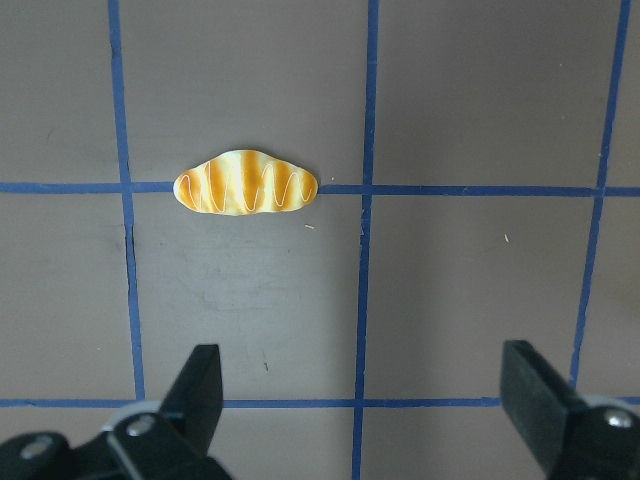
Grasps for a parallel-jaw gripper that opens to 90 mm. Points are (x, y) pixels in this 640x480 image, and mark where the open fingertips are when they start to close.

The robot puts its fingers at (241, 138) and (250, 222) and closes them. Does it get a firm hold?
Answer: Yes

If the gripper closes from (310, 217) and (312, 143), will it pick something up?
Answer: No

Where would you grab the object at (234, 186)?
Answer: [[245, 139], [249, 222]]

